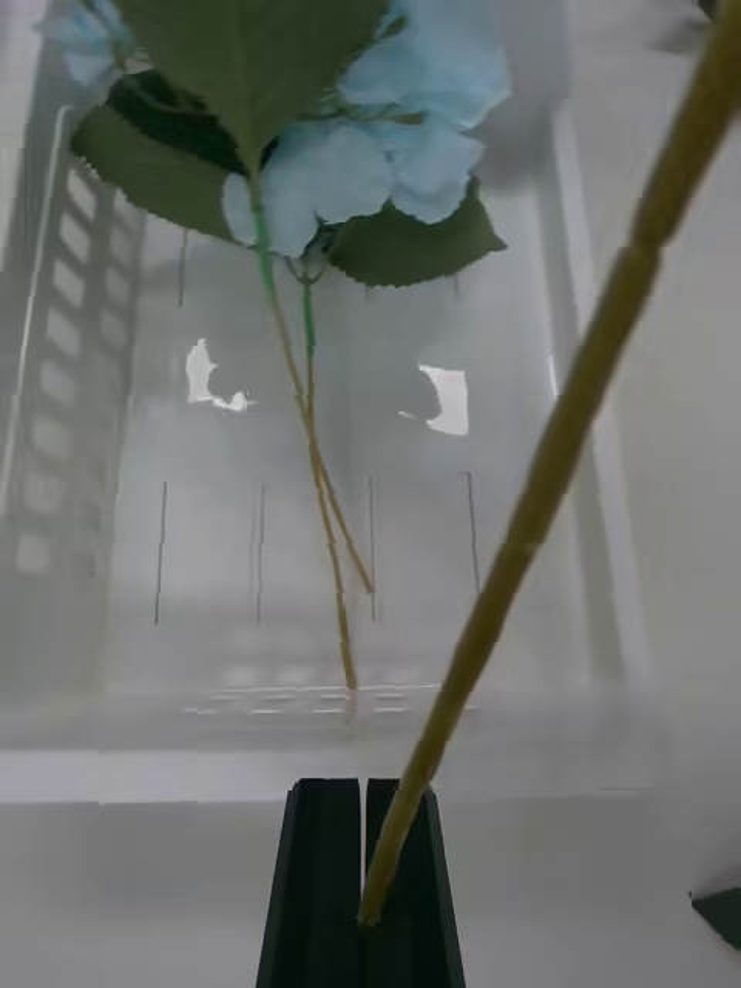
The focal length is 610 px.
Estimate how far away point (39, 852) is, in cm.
28.1
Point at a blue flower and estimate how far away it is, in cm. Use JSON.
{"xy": [81, 36], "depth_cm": 25.7}
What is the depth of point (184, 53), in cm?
20.0
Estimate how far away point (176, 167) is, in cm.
26.2
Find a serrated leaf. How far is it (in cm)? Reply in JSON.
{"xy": [389, 244], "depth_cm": 34.9}
